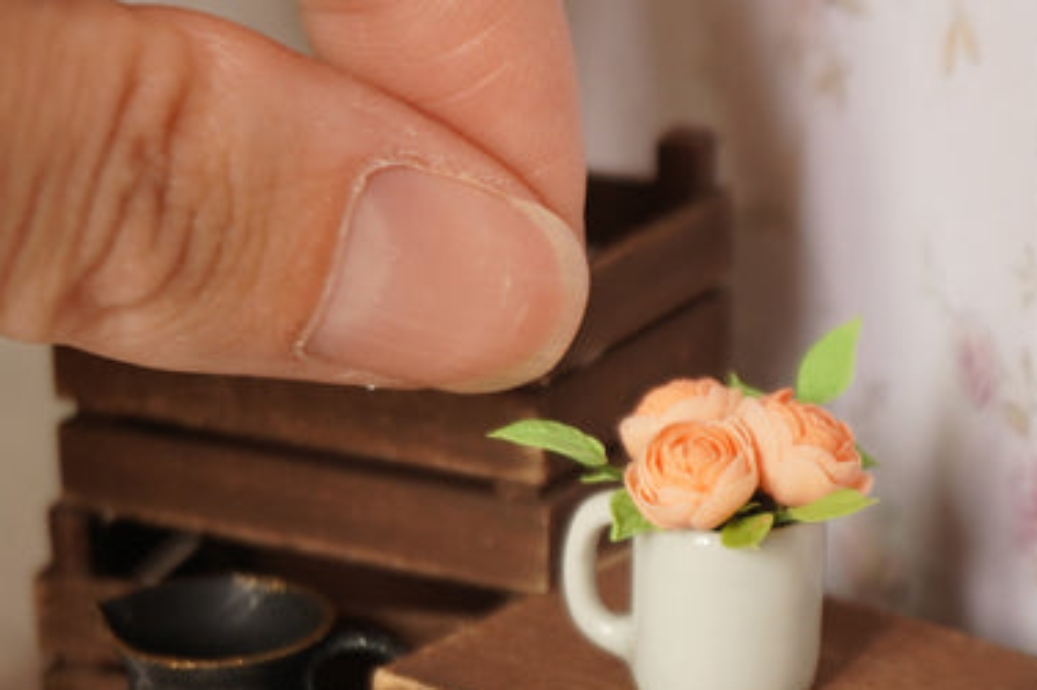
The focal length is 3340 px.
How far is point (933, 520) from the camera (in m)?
0.198
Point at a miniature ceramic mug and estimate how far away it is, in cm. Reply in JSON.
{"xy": [705, 614], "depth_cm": 17.5}
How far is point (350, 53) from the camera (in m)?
0.175
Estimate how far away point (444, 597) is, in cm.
21.1
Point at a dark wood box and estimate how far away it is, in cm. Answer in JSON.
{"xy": [367, 460], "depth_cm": 20.2}
